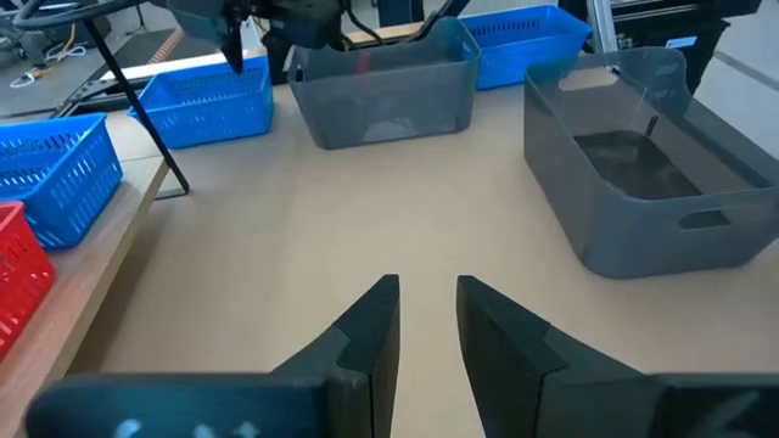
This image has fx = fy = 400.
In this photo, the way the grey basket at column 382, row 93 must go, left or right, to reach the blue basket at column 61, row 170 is left.
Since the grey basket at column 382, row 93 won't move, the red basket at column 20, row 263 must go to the right in the image to meet it.
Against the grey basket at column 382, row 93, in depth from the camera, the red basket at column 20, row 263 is closer.
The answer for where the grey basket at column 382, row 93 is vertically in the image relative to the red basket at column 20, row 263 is up.
